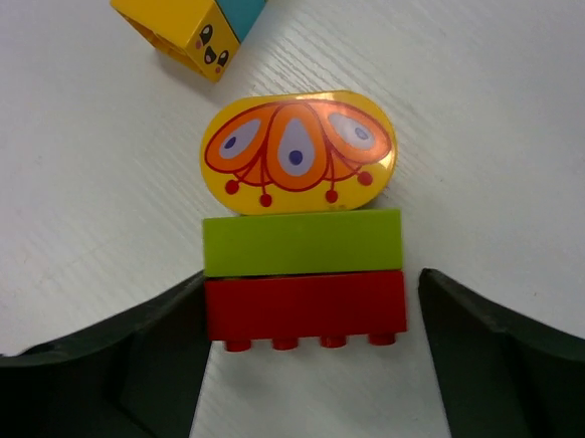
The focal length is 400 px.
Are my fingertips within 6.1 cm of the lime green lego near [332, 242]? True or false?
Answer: true
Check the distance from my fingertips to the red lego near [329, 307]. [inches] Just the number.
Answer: 1.1
